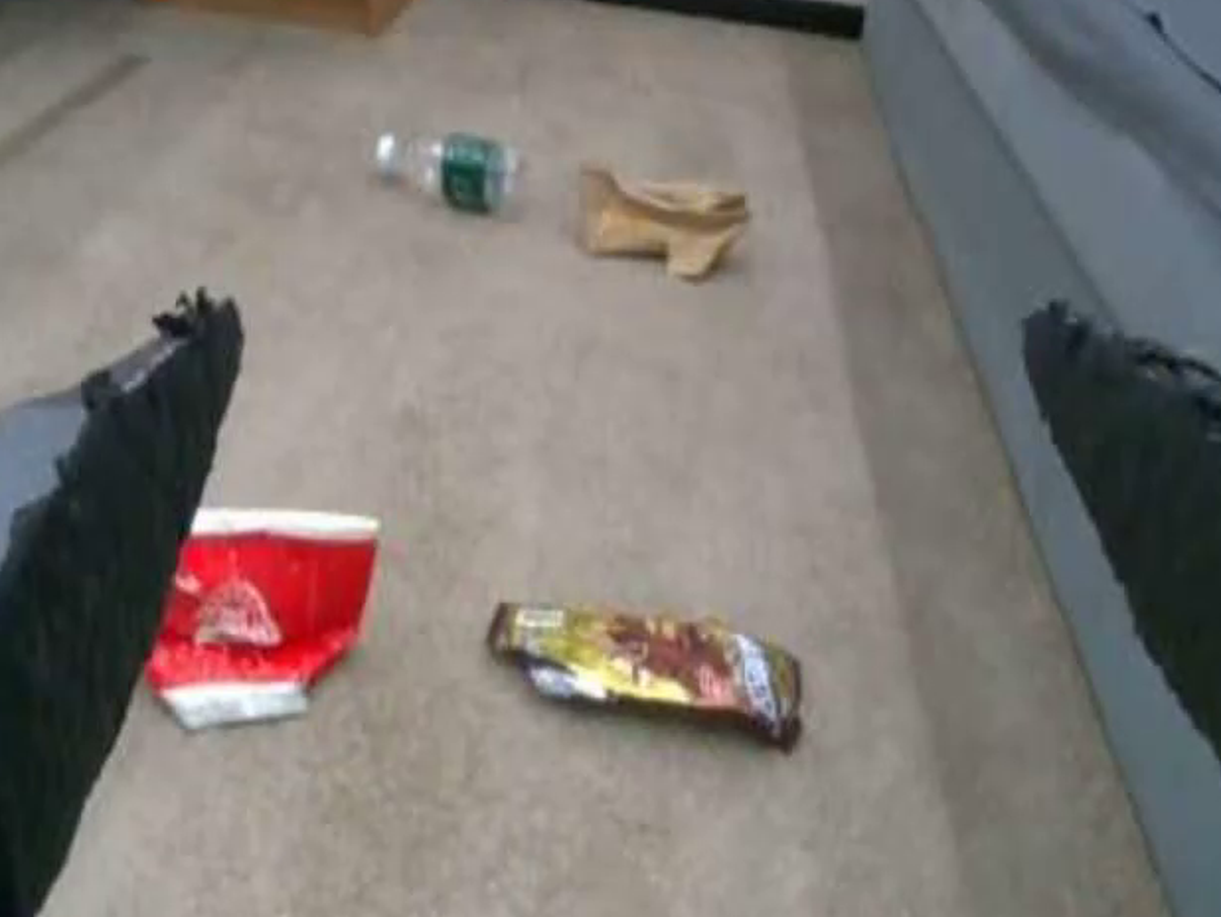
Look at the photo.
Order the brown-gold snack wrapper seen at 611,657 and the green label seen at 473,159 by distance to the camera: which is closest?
The brown-gold snack wrapper.
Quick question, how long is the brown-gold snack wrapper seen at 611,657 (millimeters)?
200 mm.
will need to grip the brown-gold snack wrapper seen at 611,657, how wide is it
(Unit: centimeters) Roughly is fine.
5 cm.
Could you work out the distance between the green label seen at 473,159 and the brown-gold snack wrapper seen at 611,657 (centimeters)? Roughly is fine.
58 cm.
